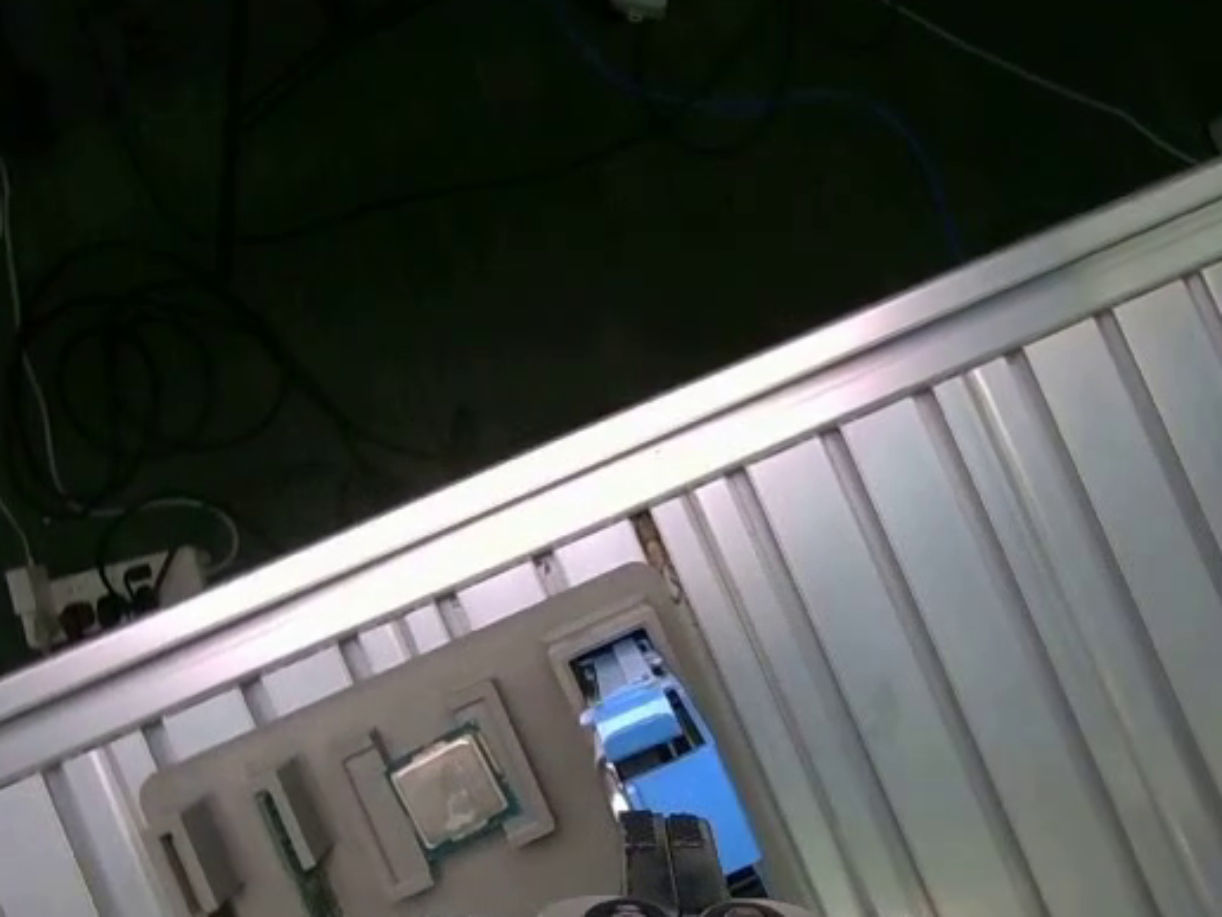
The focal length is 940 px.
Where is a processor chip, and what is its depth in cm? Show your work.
Pixel: (453, 797)
Edge pixels: (407, 814), (493, 769)
Span in the image = √((493 − 407)² + (814 − 769)²) = 97 px
True span ≈ 3.4 cm
Depth = focal length × true span ÷ span in the image = 940 × 3.4 ÷ 97 = 32.9 cm
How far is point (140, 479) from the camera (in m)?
1.167
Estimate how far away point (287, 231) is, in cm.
117.6
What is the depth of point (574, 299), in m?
1.184
